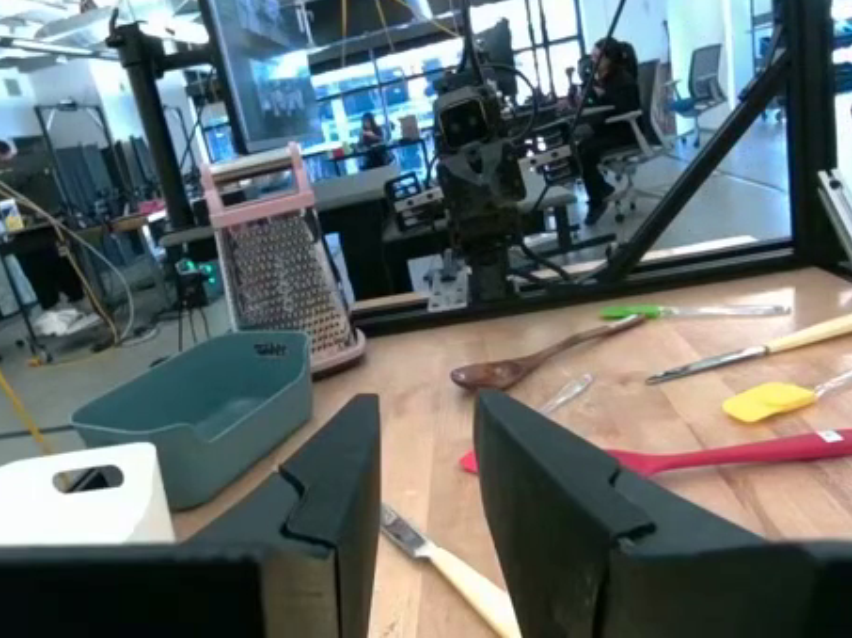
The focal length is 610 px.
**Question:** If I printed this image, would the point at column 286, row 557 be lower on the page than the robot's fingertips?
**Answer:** Yes.

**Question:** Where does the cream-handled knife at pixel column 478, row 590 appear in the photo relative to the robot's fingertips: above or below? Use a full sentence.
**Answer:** In the photo, the cream-handled knife at pixel column 478, row 590 is below the robot's fingertips.

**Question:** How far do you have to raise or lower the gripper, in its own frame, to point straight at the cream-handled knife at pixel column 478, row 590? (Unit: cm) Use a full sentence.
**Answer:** For the arm to point straight at the cream-handled knife at pixel column 478, row 590, its up/down shift in gripper coordinates is 20.3 centimeters down.

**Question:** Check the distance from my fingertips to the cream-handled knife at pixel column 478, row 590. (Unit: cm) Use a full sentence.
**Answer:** The separation between the fingertips and the cream-handled knife at pixel column 478, row 590 measures 26.5 centimeters.

